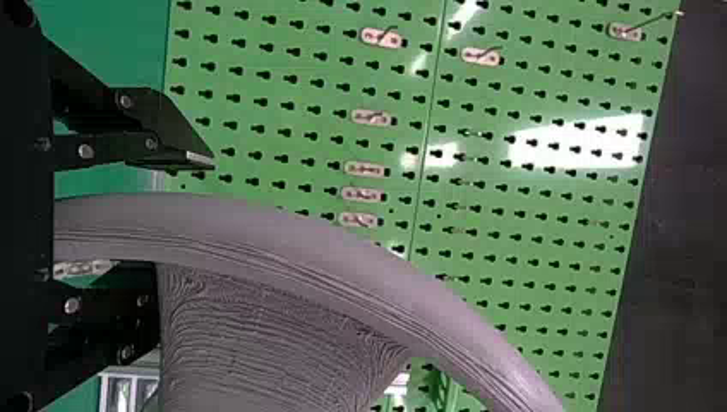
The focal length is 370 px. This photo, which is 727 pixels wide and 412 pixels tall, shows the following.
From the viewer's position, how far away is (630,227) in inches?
31.58

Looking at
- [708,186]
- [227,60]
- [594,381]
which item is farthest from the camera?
[708,186]

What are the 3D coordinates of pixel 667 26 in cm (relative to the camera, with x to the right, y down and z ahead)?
(63.3, -37.7, 76.1)

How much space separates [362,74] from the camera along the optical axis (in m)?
0.690

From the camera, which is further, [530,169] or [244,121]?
[530,169]

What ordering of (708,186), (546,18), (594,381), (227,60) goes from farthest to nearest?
(708,186) > (594,381) > (546,18) > (227,60)

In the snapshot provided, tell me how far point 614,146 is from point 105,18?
0.962 meters

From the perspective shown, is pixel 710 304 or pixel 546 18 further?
pixel 710 304

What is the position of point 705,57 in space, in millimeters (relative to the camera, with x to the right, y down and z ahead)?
(808, -356, 867)

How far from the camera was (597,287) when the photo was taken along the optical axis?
808mm

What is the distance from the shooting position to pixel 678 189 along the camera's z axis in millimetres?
901

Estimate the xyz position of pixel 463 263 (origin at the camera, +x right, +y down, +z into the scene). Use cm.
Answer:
(20.8, 11.3, 76.0)

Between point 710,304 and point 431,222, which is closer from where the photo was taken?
point 431,222

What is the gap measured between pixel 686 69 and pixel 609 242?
1.527 ft

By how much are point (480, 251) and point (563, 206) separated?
0.201 metres

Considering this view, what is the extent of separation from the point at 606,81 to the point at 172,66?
0.844m

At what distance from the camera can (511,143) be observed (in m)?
0.745

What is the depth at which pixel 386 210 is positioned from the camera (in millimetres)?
726

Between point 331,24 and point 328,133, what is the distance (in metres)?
0.195

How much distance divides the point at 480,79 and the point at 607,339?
639 millimetres

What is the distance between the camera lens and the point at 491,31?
0.711m

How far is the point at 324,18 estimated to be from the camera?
0.669m

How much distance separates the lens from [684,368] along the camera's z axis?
3.165 ft
